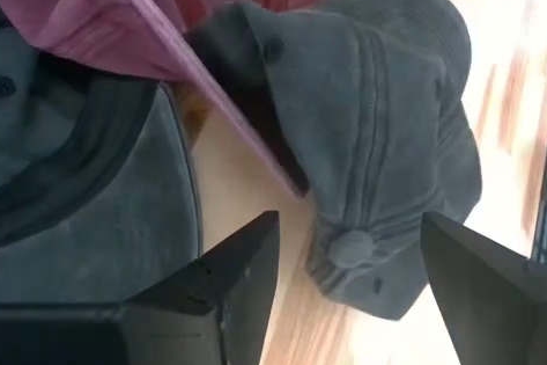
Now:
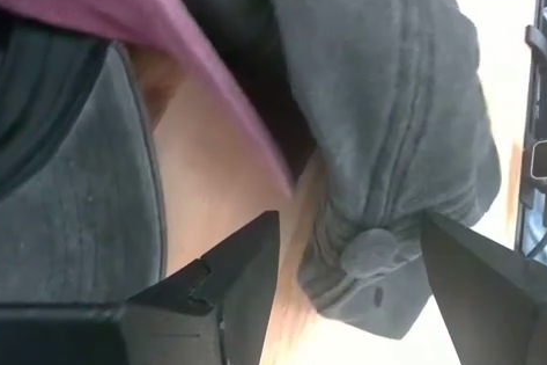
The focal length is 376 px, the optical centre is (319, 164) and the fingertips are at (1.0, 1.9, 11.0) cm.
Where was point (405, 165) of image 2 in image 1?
[373, 182]
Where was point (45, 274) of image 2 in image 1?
[117, 258]
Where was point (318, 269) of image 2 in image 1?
[318, 261]
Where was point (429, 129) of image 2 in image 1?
[389, 154]
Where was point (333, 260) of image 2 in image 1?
[324, 254]
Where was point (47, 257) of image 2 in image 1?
[118, 245]
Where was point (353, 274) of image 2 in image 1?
[340, 265]
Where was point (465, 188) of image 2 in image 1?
[426, 197]
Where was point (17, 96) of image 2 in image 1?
[95, 127]
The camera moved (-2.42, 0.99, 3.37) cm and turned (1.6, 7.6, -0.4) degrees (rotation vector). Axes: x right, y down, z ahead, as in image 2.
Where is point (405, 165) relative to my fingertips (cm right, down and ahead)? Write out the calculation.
In image 1: (373, 182)
Lens distortion: small
With the camera's turn undone = (373, 182) rotated by (-1.6, -7.6, 0.4) degrees = (323, 193)
Shift in x = 323 - 405 = -82 px
Pixels from centre = 323 - 319 = 4 px
Depth = (focal length × move right - pixels from centre × move ahead) / shift = (376 × (-2.42) - 4 × 3.37) / (-82) = (-909.92 - 13.48) / (-82) = -923.4 / (-82) = 11.3 cm
Right of the camera = (x - centre x) × depth / focal length = (405 - 319) × 11.3 / 376 = 2.6 cm
Down from the camera = (y - centre y) × depth / focal length = (165 - 164) × 11.3 / 376 = 0.0 cm
From the fingertips = (right, down, depth) - fingertips = (2.6, 0.0, 11.3) - (1.0, 1.9, 11.0) = (1.6, -1.9, 0.3) cm
If I closed now, would that point be between the fingertips? maybe
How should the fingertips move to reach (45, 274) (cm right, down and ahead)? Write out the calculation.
In image 1: (117, 258)
Lens distortion: small
With the camera's turn undone = (117, 258) rotated by (-1.6, -7.6, 0.4) degrees = (45, 276)
Shift in y = 276 - 274 = 2 px, too small to triangulate
Depth ≈ 13.0 cm
Right of the camera = (x - centre x) × depth / focal length = (45 - 319) × 13.0 / 376 = -9.5 cm
Down from the camera = (y - centre y) × depth / focal length = (274 - 164) × 13.0 / 376 = 3.8 cm
From the fingertips = (right, down, depth) - fingertips = (-9.5, 3.8, 13.0) - (1.0, 1.9, 11.0) = (-10.5, 1.9, 2.0) cm
If I closed now, would that point be between the fingertips? no
